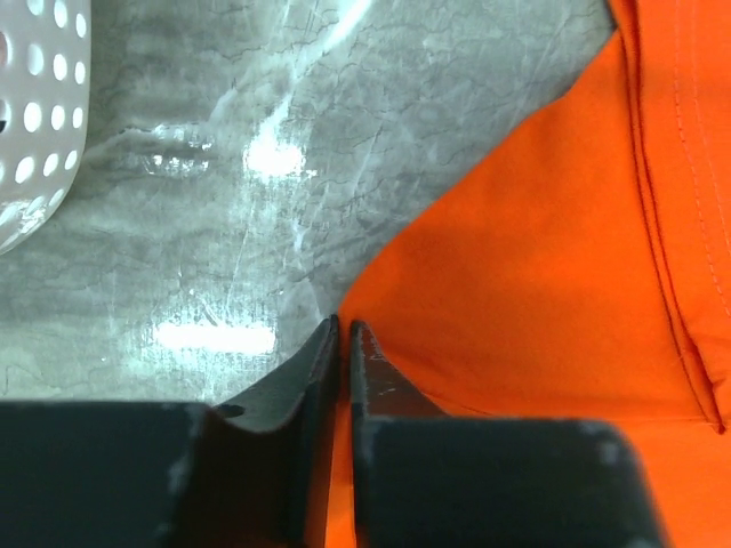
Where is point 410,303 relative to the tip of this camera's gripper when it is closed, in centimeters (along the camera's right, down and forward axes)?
(2.2, -0.9, 0.1)

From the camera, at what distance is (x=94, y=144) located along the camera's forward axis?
135 mm

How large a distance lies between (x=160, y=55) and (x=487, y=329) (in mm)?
133

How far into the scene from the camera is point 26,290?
146mm

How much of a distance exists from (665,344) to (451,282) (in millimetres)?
80

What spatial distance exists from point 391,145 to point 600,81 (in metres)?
0.066

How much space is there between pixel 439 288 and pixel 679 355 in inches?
3.53

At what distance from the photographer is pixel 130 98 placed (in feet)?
0.433

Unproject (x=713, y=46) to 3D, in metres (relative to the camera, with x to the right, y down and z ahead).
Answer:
(0.103, -0.068, 0.131)

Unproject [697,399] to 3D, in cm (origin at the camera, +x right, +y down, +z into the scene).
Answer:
(12.0, 4.4, 15.9)

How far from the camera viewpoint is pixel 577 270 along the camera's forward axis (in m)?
0.149

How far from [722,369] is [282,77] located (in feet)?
0.577

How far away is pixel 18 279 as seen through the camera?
0.474 feet

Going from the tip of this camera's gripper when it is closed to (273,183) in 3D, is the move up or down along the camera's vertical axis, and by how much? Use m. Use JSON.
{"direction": "up", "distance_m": 0.047}

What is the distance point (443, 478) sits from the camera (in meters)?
0.031

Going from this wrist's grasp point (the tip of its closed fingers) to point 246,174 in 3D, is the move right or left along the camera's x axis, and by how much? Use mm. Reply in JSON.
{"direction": "left", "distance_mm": 31}

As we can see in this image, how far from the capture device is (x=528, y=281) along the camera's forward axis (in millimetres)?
149

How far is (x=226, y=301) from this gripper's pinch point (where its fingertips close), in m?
0.041

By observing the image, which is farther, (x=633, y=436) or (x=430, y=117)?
(x=633, y=436)

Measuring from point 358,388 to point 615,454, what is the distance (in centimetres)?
6.2

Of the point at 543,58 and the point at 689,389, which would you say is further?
the point at 689,389

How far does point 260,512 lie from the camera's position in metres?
0.056

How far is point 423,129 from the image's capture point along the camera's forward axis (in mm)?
138

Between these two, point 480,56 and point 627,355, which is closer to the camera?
point 480,56

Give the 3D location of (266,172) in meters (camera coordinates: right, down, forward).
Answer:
(-0.030, -0.032, 0.139)
